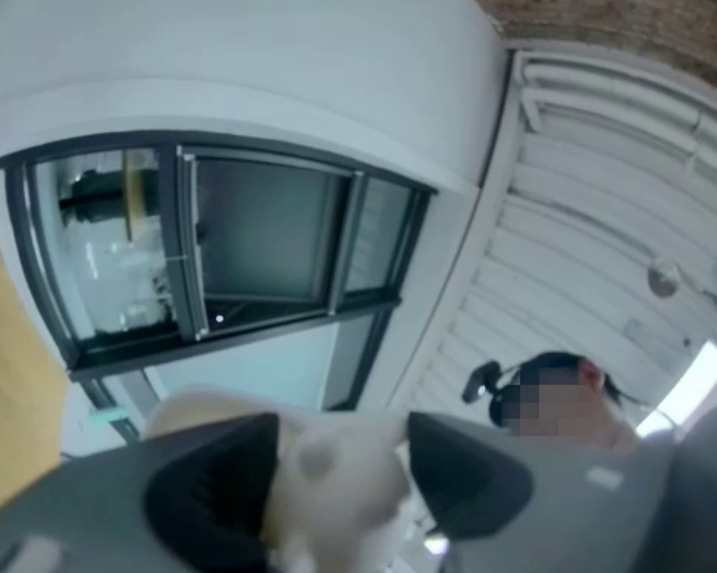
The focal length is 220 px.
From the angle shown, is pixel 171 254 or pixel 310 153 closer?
pixel 171 254

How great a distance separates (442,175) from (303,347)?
55.39 inches

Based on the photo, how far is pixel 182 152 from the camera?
1.916ft

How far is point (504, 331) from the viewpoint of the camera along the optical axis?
1.554 metres

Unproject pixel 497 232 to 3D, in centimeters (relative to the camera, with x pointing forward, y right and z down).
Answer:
(151.8, 104.3, -41.5)

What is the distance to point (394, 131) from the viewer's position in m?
0.786

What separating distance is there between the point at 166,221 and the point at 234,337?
0.640 meters

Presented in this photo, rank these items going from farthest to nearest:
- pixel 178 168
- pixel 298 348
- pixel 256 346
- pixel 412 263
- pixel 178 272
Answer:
pixel 412 263
pixel 298 348
pixel 256 346
pixel 178 272
pixel 178 168

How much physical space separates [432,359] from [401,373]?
351 millimetres

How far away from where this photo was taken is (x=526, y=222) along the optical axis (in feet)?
4.411

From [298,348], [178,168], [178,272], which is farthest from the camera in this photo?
[298,348]

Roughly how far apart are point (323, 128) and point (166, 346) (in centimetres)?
113.9

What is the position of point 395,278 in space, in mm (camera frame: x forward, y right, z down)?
(1895, 323, -71)

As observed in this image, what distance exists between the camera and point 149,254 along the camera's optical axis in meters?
0.805

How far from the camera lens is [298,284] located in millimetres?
1393

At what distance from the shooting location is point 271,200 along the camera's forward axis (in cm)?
109.8

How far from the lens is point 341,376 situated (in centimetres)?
217.9

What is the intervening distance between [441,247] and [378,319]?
0.846m

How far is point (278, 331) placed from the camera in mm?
1192

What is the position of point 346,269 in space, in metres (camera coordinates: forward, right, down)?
(1.342, -0.076, -0.104)

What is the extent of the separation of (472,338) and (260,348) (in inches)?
66.01

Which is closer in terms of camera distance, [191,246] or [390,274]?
[191,246]

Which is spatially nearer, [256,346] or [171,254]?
[171,254]
